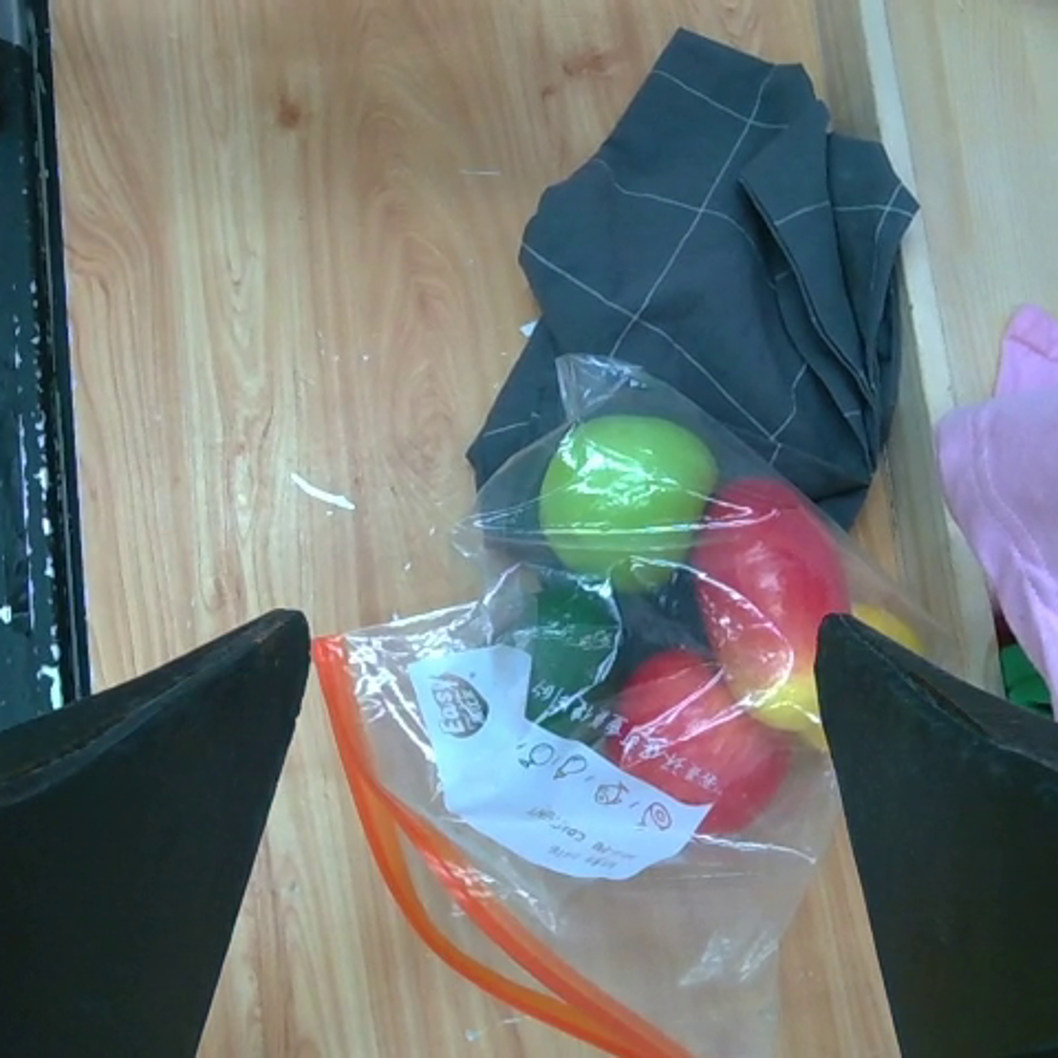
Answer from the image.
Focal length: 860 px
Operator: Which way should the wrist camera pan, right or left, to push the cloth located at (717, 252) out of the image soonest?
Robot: Left
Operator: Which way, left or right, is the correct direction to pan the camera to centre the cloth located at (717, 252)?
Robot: Right
